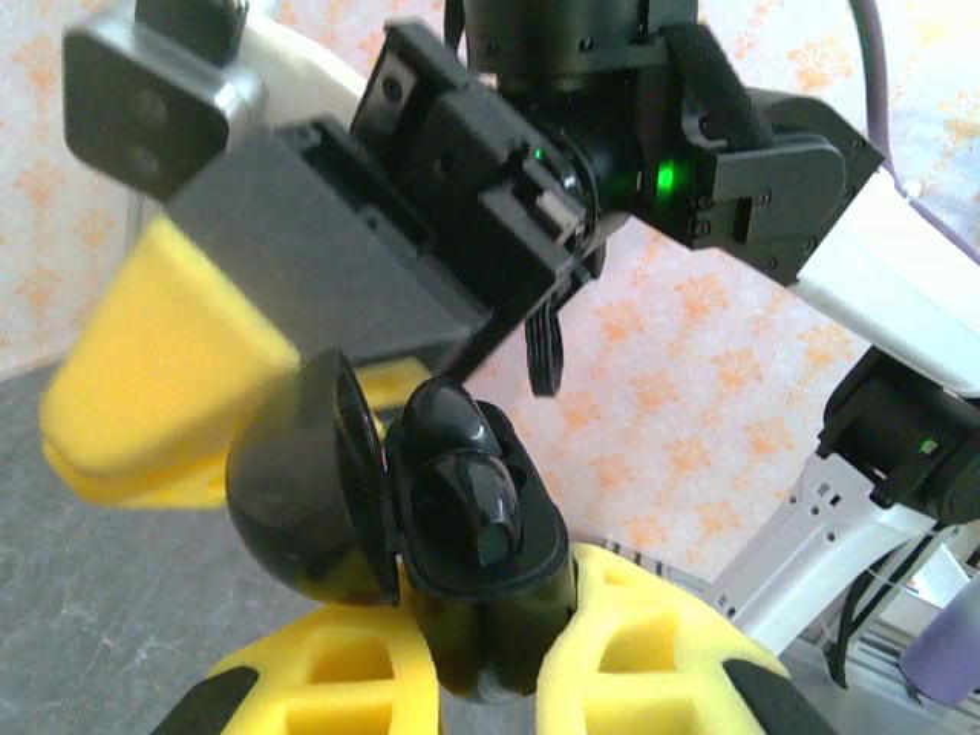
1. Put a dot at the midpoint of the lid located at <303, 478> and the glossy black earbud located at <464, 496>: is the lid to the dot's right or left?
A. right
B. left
B
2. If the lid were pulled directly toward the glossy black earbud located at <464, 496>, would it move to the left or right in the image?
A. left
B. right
B
